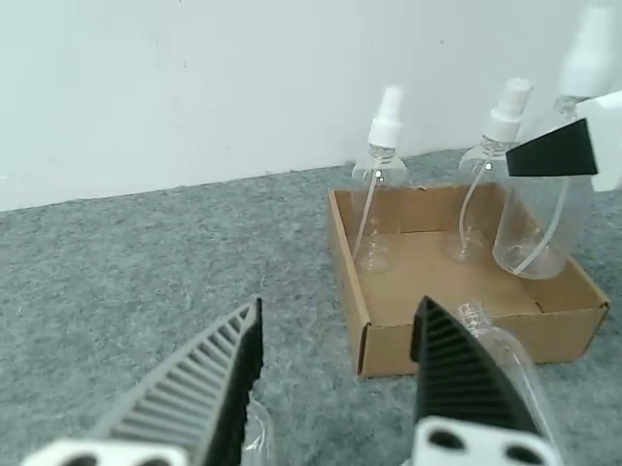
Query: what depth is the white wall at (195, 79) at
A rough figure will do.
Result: ~44 centimetres
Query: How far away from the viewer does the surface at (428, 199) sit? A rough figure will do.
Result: ~38 centimetres
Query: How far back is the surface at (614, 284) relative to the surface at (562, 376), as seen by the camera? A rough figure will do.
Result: ~5 centimetres
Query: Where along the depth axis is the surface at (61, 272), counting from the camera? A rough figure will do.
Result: ~37 centimetres
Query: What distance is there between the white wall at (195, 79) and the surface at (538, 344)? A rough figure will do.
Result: ~38 centimetres
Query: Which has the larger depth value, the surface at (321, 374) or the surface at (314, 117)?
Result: the surface at (314, 117)
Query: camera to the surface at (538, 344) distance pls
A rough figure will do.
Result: ~29 centimetres
